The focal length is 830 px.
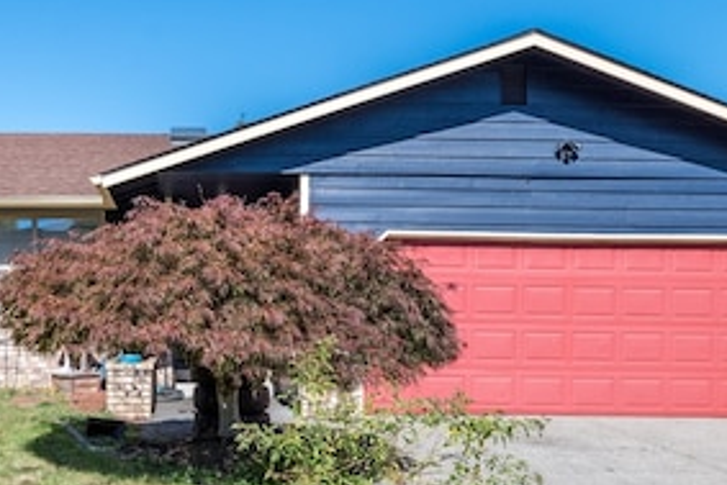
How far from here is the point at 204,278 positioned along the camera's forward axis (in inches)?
239

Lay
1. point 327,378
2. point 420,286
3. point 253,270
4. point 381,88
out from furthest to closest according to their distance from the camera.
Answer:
point 381,88 → point 420,286 → point 253,270 → point 327,378

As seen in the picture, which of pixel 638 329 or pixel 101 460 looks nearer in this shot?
pixel 101 460

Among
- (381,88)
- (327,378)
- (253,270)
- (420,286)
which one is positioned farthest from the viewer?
(381,88)

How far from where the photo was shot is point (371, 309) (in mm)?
6727

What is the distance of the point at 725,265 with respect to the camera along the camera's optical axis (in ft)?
38.7

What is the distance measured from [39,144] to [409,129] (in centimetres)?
832

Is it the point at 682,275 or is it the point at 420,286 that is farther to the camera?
the point at 682,275

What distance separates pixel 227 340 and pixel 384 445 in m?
1.99

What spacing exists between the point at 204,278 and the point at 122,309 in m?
0.67

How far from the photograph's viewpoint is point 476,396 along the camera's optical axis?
11.2m

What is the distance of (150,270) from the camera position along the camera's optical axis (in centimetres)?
617

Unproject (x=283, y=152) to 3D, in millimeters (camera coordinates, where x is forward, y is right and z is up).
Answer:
(11244, -1112, 1206)

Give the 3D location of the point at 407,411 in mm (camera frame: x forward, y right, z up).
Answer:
(4544, 223, -929)

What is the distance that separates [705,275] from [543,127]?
9.51ft

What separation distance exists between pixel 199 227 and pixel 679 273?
757 centimetres

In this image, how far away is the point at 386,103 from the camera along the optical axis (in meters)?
11.4

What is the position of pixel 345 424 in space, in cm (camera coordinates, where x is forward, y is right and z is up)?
(436, -11, -97)

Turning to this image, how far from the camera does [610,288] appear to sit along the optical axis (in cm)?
1152

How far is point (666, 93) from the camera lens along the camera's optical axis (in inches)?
455

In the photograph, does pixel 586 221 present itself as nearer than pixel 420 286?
No

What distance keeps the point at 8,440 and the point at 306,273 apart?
12.9ft

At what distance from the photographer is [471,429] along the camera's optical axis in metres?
4.01
